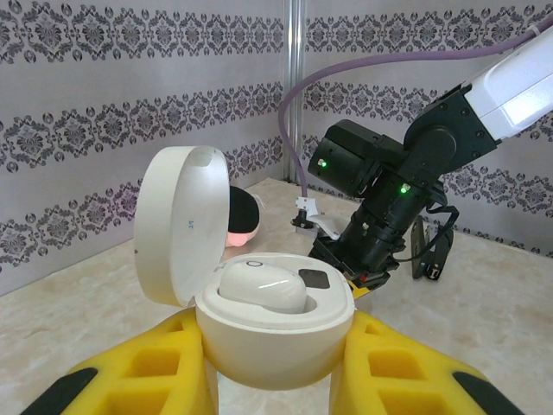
Advising a photographer using on-camera flash on two matching objects: which risks being overexposed, the pink plush toy or the white earbud located at [271, 287]?
The white earbud
Seen from the camera, does reaching the case lid from its right put the hand between the white earbud located at [271, 287] and the case lid?
Yes
Cropping away the lower part of the picture bit by bit, which of the pink plush toy or the white earbud located at [271, 287] is the last to remain?
The pink plush toy
From the camera's view, which side of the case lid should I push, right or left, to slide it toward the white earbud located at [271, 287]?
Left
